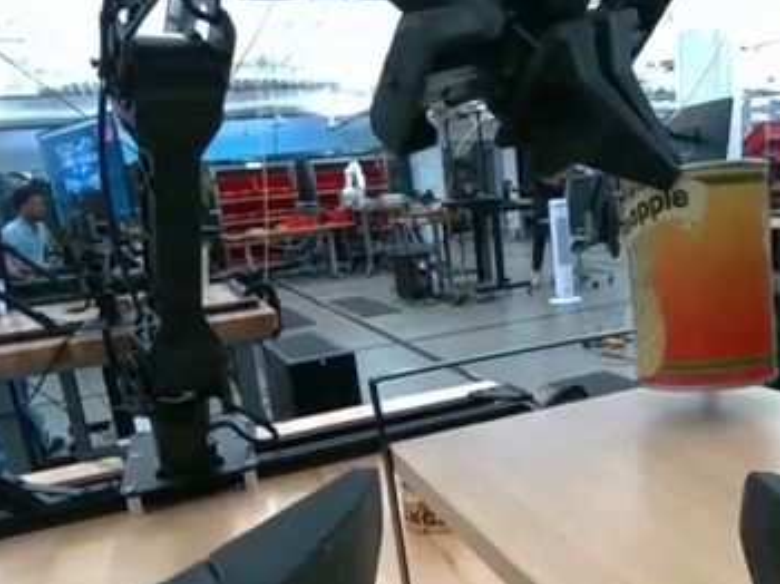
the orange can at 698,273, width 6.5 centimetres, roughly.
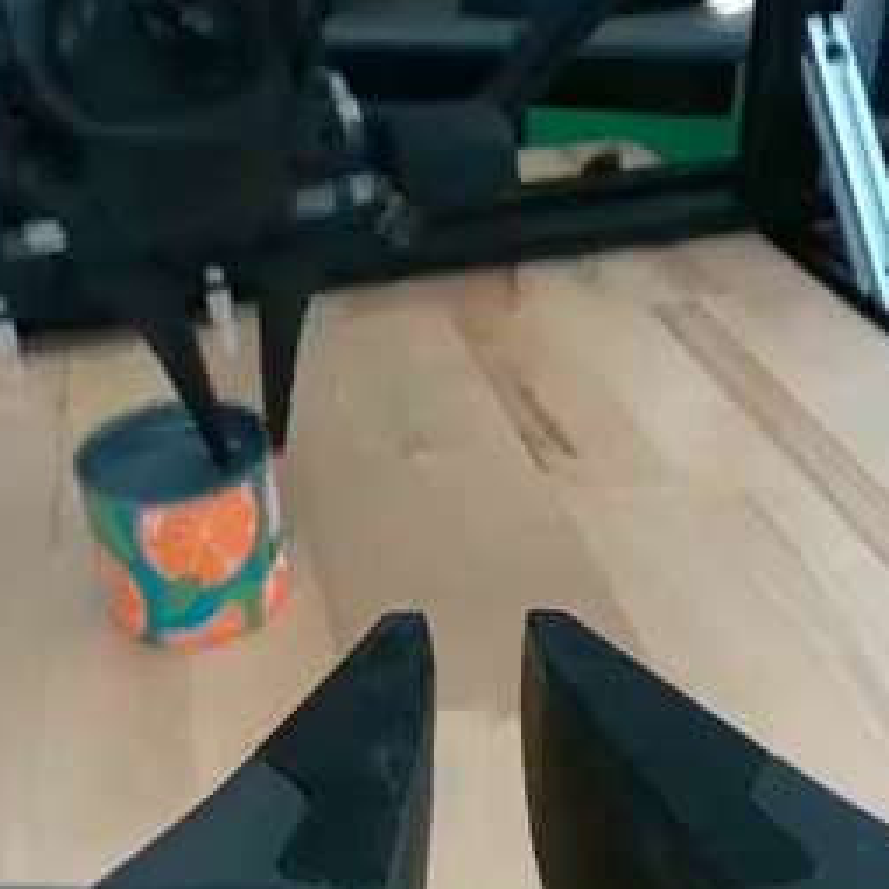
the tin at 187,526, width 5.7 centimetres, roughly.
